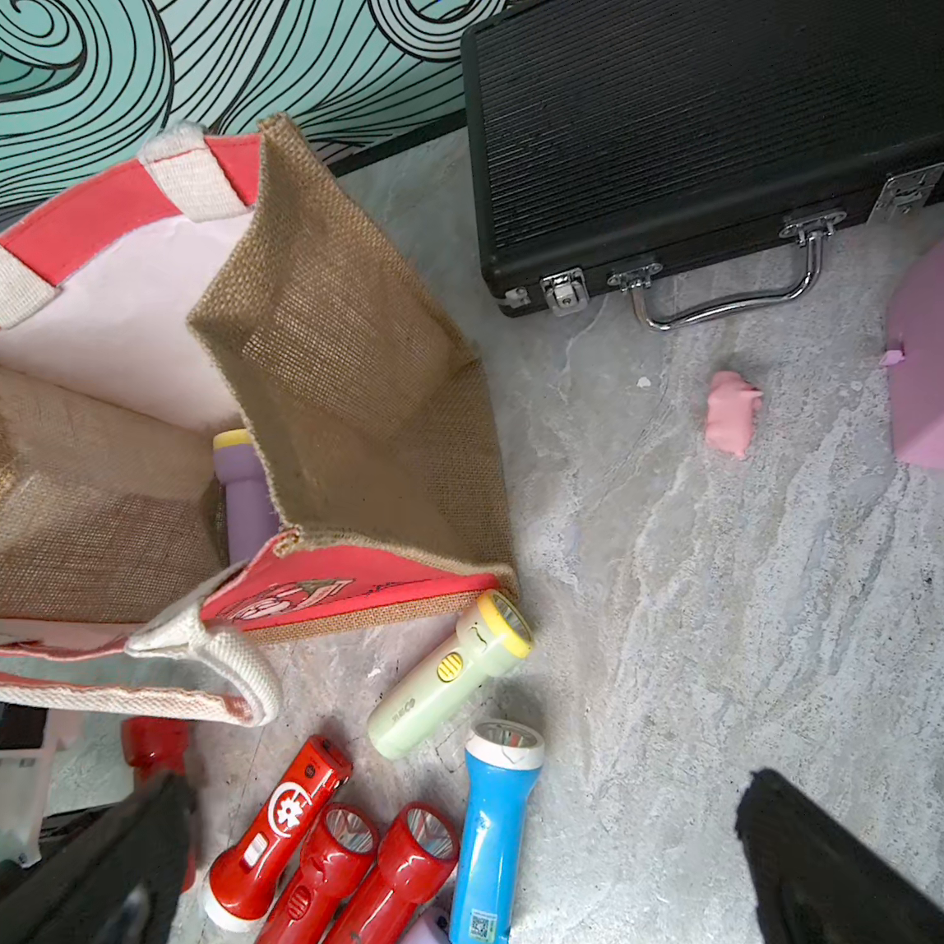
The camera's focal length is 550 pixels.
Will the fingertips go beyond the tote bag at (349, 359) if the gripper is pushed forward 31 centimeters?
Yes.

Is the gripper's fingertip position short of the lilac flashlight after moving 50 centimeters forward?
No.

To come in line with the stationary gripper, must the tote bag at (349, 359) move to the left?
No.

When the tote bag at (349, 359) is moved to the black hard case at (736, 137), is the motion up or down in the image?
up

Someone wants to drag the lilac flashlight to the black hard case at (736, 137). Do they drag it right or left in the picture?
right

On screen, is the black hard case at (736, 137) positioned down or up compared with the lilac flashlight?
up

